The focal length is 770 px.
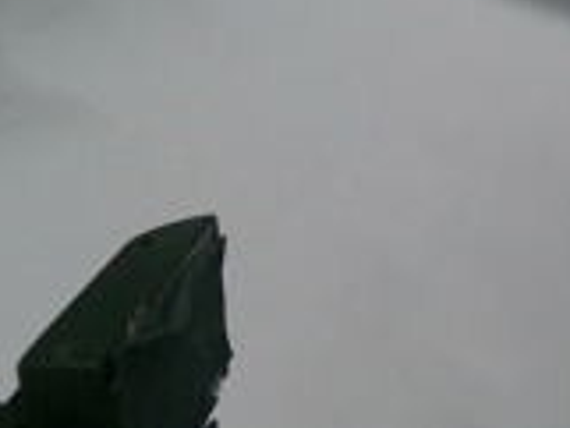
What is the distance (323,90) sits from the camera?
24.8cm

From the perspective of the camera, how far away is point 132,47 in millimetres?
292

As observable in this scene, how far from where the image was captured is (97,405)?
6.9cm

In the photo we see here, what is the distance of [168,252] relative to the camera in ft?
0.300

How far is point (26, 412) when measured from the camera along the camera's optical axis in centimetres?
7.1

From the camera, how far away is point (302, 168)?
228mm

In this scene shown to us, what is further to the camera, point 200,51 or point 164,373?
point 200,51

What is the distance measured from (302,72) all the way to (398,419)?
12.8 cm

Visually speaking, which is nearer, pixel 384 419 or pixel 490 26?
pixel 384 419

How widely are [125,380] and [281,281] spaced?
13.3cm

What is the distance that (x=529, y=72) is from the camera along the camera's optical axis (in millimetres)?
227

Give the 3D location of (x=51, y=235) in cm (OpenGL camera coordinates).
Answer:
(-6.7, -0.6, -23.9)

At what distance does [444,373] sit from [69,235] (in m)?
0.121

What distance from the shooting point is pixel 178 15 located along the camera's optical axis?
0.298 m

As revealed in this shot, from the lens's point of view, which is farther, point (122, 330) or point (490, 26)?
point (490, 26)

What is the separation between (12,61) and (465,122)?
17.8cm

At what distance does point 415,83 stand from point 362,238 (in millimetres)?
61

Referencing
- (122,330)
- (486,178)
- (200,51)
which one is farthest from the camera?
(200,51)

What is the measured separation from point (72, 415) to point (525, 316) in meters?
0.129

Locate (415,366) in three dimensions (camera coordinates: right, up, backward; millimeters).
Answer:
(31, -35, -175)

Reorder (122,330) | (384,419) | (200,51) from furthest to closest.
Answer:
(200,51) > (384,419) > (122,330)

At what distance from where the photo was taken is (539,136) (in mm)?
210

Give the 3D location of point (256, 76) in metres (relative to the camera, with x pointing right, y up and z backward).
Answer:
(-0.008, 0.046, -0.262)
